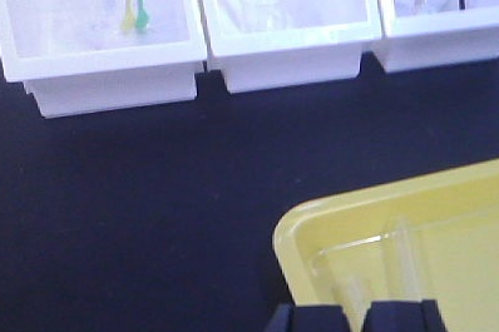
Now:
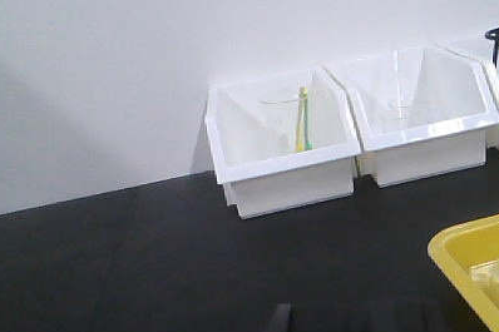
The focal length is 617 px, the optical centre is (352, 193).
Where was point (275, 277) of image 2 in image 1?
[80, 230]
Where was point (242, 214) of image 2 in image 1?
[44, 112]
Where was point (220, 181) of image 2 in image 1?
[8, 76]
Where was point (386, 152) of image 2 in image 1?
[240, 58]
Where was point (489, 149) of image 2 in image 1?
[365, 56]
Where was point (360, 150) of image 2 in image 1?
[207, 54]
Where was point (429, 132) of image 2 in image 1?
[296, 39]
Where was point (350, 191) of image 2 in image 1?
[192, 95]
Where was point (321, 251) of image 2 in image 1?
[145, 192]
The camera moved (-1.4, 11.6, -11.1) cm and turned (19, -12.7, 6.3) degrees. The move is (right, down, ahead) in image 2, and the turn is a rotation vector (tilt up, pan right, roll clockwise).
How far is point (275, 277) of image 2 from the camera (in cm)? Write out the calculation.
In image 1: (80, 230)
Lens distortion: small
With the camera's turn undone = (80, 230) rotated by (-19, 12.7, -6.3) degrees = (233, 461)
Disparity in y = 461 - 277 = 184 px
Pixels from centre = 461 - 193 = 268 px
Depth = (focal length * move down - pixels from centre * move ahead) / disparity = (617 * 11.6 - 268 * (-11.1)) / 184 = (7157.2 - (-2974.8)) / 184 = 10132 / 184 = 55.1 cm
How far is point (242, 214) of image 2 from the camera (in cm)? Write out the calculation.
In image 1: (44, 112)
Lens distortion: small
With the camera's turn undone = (44, 112) rotated by (-19, 12.7, -6.3) degrees = (201, 343)
Disparity in y = 343 - 214 = 129 px
Pixels from centre = 343 - 193 = 150 px
Depth = (focal length * move down - pixels from centre * move ahead) / disparity = (617 * 11.6 - 150 * (-11.1)) / 129 = (7157.2 - (-1665)) / 129 = 8822.2 / 129 = 68.4 cm
